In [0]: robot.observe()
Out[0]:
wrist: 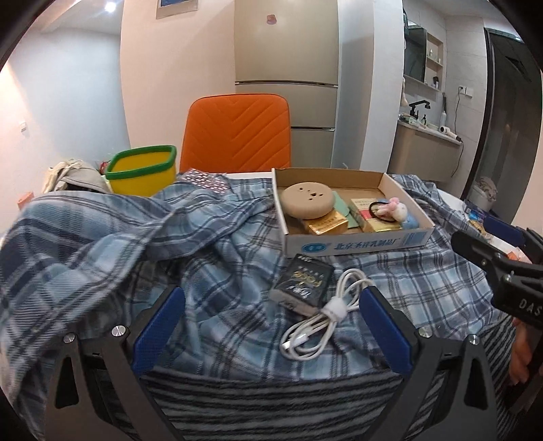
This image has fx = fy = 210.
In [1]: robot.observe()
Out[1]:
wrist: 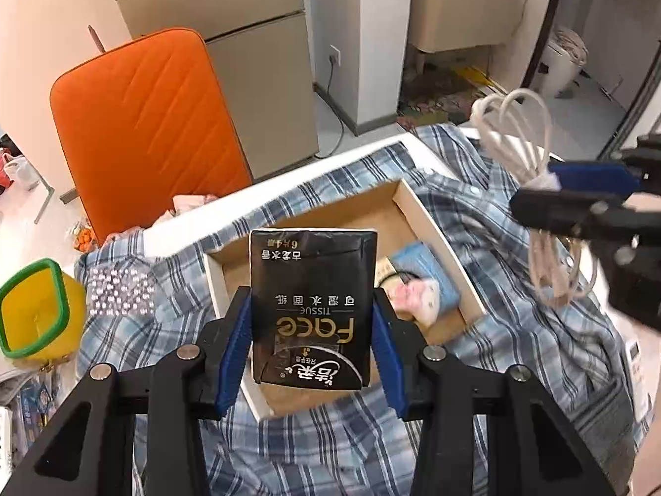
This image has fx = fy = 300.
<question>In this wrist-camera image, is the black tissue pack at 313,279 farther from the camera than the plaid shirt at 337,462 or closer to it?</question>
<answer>Closer.</answer>
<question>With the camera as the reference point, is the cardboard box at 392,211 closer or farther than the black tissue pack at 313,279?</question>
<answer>Farther.</answer>
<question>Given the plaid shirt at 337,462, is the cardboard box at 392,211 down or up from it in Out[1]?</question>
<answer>Up.</answer>
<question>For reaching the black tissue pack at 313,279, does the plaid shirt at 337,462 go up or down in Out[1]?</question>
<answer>Up.</answer>
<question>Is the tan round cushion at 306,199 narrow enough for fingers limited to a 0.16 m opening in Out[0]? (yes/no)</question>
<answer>Yes.</answer>
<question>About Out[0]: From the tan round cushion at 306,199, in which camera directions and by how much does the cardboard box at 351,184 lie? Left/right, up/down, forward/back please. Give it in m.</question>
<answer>Right: 0.114 m, up: 0.048 m and forward: 0.104 m.</answer>
